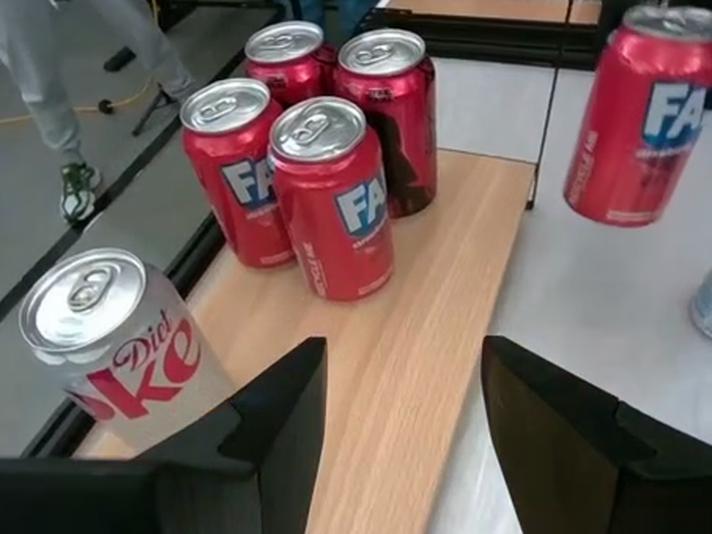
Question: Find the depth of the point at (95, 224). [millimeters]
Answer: I'd say 1835 mm.

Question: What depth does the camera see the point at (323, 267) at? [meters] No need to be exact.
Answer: Depth: 0.31 m.

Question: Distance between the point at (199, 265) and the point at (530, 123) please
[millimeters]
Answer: Approximately 350 mm.

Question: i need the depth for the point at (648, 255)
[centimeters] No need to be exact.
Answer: I'd estimate 39 cm.

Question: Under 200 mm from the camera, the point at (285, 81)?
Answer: no

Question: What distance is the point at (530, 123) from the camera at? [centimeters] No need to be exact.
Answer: Maybe 51 cm.

